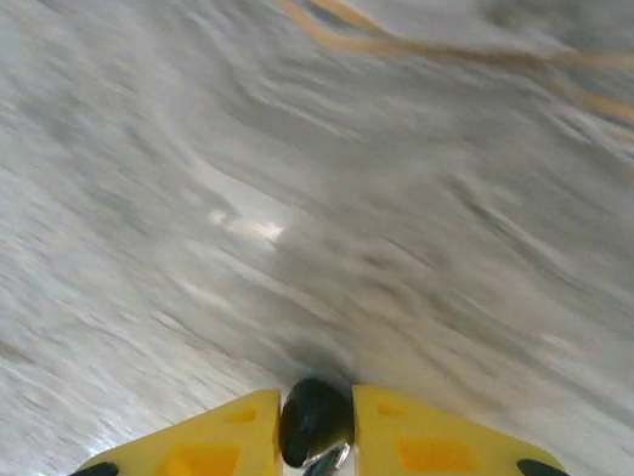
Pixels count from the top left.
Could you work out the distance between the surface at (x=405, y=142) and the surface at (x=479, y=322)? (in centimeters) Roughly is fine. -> 3 cm.
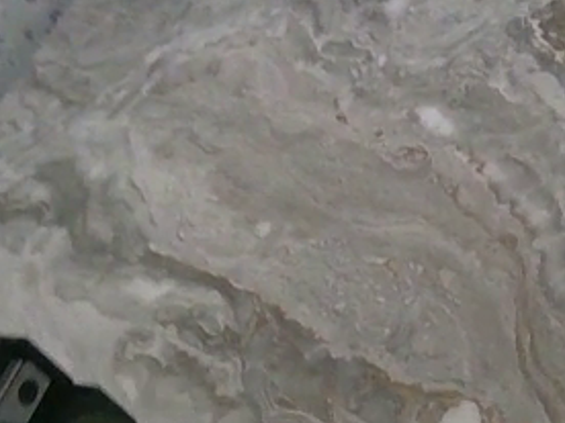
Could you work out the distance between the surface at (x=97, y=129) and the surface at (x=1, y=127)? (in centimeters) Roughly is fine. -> 12 cm.
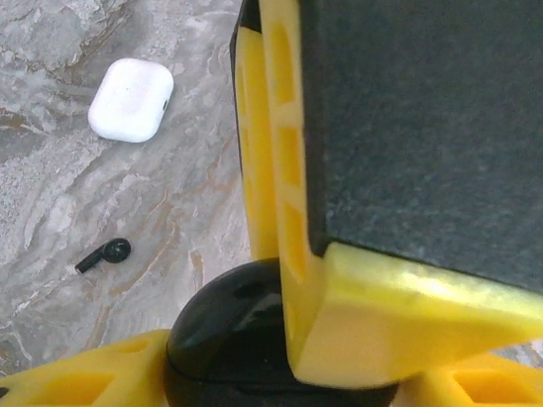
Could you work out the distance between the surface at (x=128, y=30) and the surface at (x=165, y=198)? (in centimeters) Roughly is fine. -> 15 cm.
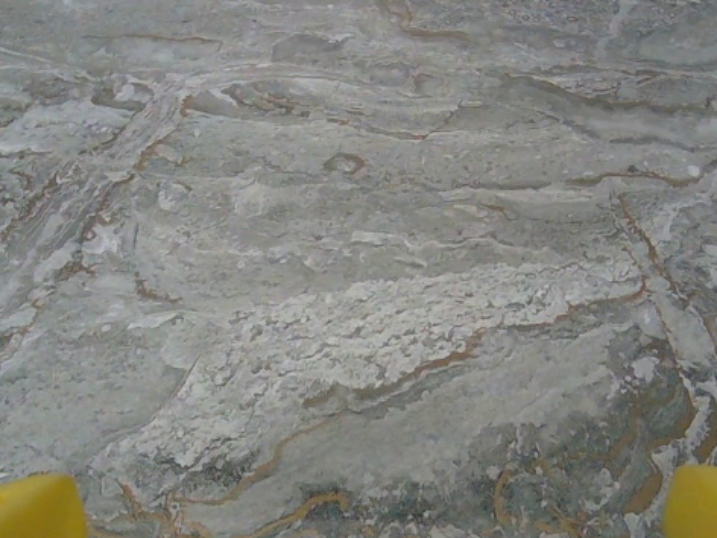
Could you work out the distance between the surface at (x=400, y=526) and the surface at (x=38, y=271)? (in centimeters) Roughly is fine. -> 14 cm.
